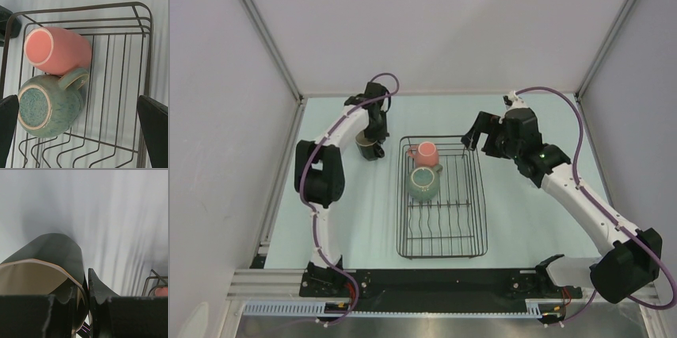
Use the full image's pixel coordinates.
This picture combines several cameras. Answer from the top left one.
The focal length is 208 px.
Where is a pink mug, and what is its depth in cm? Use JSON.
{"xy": [58, 50], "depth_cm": 30.0}
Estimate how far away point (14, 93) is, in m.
0.500
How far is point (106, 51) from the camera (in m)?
0.384
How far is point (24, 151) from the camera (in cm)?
47.3
